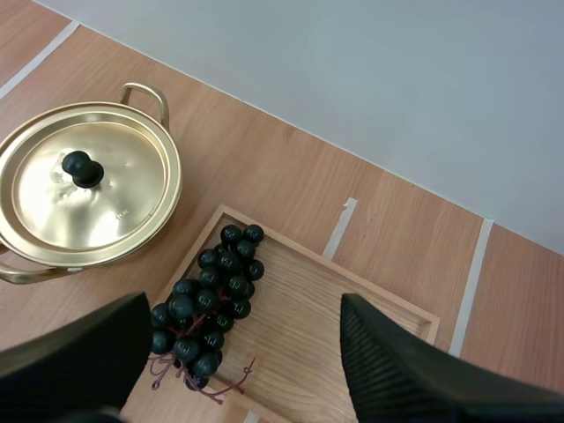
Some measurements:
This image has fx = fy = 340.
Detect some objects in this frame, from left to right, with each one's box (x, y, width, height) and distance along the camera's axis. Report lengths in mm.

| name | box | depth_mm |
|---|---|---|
| gold pot | [0, 83, 182, 201] | 306 |
| dark grape bunch | [149, 225, 115, 179] | 302 |
| wooden tray | [159, 205, 281, 218] | 346 |

